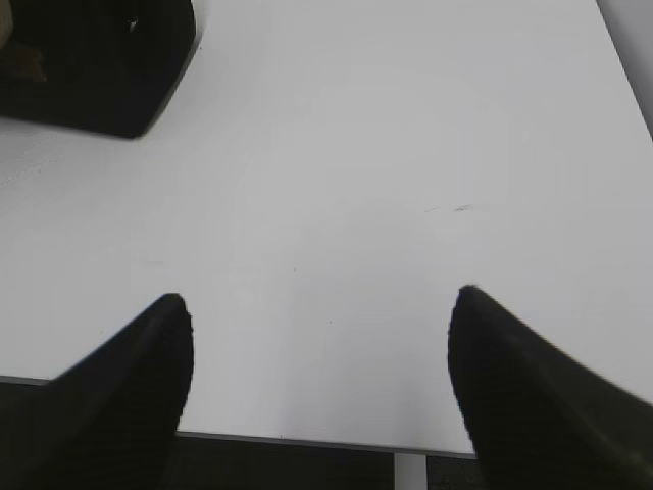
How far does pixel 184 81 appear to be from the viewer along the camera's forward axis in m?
0.49

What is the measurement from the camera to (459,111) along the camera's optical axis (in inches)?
18.28

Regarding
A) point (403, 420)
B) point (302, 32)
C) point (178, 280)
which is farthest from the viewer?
point (302, 32)

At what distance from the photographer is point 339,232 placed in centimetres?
39.2

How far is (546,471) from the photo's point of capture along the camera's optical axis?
0.08 m

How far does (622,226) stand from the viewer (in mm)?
394

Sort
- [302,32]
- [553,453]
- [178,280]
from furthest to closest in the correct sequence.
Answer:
[302,32] > [178,280] > [553,453]

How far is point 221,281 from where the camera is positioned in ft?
1.21

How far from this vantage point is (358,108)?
1.534 feet

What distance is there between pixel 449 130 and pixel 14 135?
388mm

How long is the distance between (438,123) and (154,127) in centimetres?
25.7

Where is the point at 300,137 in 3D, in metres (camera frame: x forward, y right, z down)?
(0.449, -0.025, -0.081)

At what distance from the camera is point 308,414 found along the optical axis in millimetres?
317

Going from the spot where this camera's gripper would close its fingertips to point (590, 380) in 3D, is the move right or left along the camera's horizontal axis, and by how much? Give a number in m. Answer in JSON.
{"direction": "right", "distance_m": 0.043}

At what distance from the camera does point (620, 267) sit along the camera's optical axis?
37.4cm

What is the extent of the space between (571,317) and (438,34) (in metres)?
0.32

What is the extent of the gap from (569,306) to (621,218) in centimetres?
9.7

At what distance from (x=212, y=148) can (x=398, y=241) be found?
18.4 cm

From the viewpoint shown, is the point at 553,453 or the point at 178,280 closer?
the point at 553,453

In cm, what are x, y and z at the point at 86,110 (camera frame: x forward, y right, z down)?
(44.0, -21.2, -10.2)

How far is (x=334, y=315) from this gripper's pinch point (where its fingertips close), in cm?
23.5

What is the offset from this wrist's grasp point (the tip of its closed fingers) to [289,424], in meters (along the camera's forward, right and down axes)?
(0.192, -0.023, 0.097)

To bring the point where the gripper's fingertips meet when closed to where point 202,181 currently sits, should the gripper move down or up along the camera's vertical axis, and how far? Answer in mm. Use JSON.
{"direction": "up", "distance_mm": 64}

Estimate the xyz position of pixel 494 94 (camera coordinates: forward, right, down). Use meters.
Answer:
(0.477, 0.157, -0.126)

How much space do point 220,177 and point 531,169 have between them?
26.2 centimetres

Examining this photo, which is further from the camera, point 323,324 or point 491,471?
point 323,324
